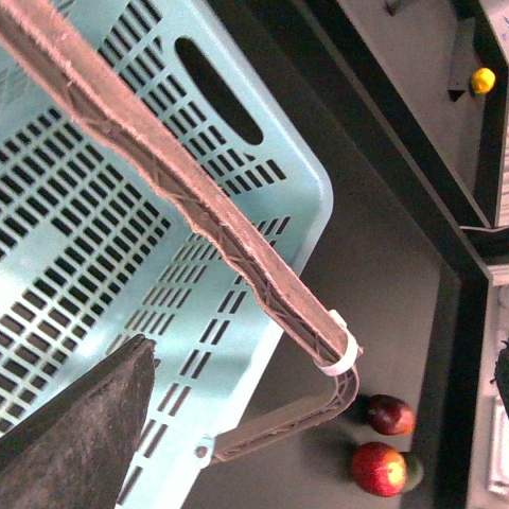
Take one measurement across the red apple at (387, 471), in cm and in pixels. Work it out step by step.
True size ≈ 8.8 cm
Opposite edges: (352, 460), (407, 478)
Apparent size = √((407 - 352)² + (478 - 460)²) = 58 px
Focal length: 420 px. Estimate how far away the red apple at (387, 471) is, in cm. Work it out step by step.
Depth = focal length · true size / apparent size = 420 · 8.8 / 58 = 63.7 cm
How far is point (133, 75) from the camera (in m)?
0.384
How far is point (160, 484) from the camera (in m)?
0.261
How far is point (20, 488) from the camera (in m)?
0.058
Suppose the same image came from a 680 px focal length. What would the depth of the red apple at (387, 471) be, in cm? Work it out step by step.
Depth = focal length · true size / apparent size = 680 · 8.8 / 58 = 103.2 cm
